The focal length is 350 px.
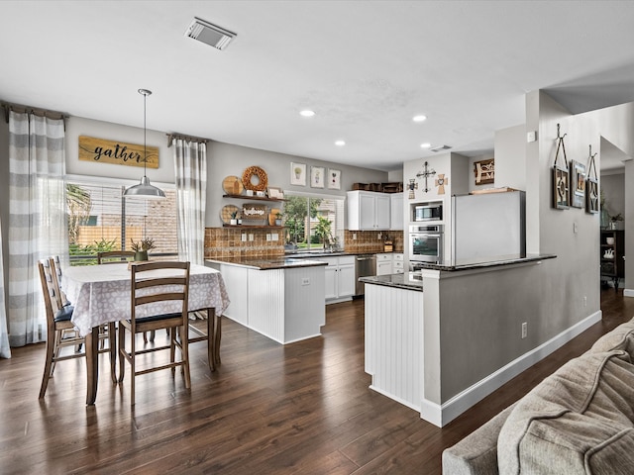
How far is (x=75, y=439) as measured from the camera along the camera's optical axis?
2059mm

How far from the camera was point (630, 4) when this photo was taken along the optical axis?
208 centimetres

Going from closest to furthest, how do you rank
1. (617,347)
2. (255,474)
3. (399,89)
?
(617,347)
(255,474)
(399,89)

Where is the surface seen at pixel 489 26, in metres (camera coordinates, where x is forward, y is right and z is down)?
(2.32, 1.15, -1.41)

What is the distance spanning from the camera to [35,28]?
92.0 inches

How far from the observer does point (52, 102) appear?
12.0 ft

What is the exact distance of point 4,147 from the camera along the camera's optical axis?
3.72m

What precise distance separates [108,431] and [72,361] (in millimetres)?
1556

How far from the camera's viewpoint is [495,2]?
208 cm

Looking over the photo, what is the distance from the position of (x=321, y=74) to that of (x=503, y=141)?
2830mm

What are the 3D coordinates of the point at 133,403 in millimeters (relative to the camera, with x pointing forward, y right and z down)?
(2455, -1297, 1171)

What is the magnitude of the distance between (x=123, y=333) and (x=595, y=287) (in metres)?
5.47

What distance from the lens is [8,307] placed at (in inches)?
147

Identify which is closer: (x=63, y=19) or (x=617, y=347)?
(x=617, y=347)

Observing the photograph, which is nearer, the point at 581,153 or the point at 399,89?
the point at 399,89

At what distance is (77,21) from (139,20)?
0.41 metres

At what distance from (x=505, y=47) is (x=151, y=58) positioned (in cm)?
272

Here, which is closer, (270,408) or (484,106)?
(270,408)

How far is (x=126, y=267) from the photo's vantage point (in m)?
3.45

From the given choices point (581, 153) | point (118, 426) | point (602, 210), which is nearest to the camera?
point (118, 426)

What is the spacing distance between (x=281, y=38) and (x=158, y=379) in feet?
9.29

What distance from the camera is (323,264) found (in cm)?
411

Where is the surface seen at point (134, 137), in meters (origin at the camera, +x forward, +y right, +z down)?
(4.49, -2.36, -1.30)
